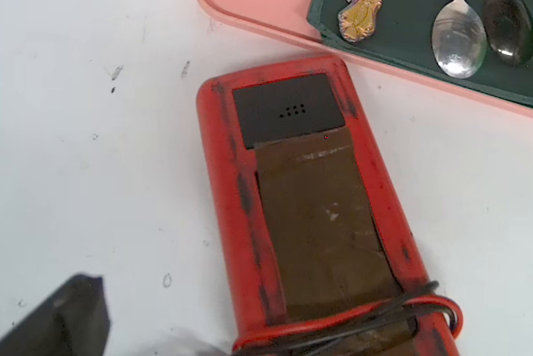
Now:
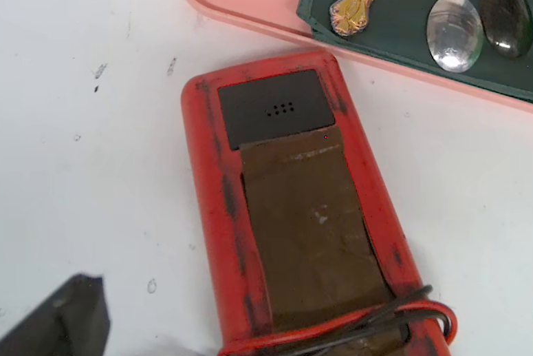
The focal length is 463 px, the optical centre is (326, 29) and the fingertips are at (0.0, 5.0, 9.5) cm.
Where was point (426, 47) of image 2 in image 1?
[431, 54]
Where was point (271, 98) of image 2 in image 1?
[283, 100]
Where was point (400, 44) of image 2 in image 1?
[406, 50]
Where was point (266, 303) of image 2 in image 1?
[280, 294]
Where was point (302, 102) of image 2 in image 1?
[313, 105]
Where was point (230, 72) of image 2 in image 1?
[243, 75]
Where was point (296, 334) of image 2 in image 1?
[308, 325]
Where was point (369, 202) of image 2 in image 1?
[378, 201]
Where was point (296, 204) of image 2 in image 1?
[308, 201]
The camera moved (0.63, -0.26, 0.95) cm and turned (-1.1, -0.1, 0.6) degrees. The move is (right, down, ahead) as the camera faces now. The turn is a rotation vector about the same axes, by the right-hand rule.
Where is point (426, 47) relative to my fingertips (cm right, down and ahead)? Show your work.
Same point in image 1: (431, 54)
Lens distortion: small
Corrected for the turn = (431, 54) rotated by (1.1, 0.1, -0.6) degrees = (432, 44)
Disparity in x = 432 - 426 = 6 px, too small to triangulate
Depth by eye: about 30.2 cm
Right of the camera = (x - centre x) * depth / focal length = (426 - 326) * 30.2 / 463 = 6.5 cm
Down from the camera = (y - centre y) * depth / focal length = (47 - 29) * 30.2 / 463 = 1.2 cm
Offset = (right, down, depth) - fingertips = (6.5, 1.2, 30.2) - (0.0, 5.0, 9.5) = (6.5, -3.8, 20.7) cm
Would the fingertips close on that exact spot? no
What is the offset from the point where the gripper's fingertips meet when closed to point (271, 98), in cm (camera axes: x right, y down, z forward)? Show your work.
Same point in image 1: (283, 100)
Lens distortion: small
Corrected for the turn = (283, 100) rotated by (1.1, 0.1, -0.6) degrees = (285, 91)
Disparity in x = 285 - 271 = 14 px
Pixels from centre = 285 - 326 = -41 px
Depth = (focal length * move right - pixels from centre * move ahead) / disparity = (463 * 0.63 - (-41) * 0.95) / 14 = (291.69 - (-38.95)) / 14 = 330.64 / 14 = 23.6 cm
Right of the camera: about -2.8 cm
Down from the camera: about 3.3 cm
Offset = (right, down, depth) - fingertips = (-2.8, 3.3, 23.6) - (0.0, 5.0, 9.5) = (-2.8, -1.7, 14.1) cm
Would the fingertips close on that exact spot? no
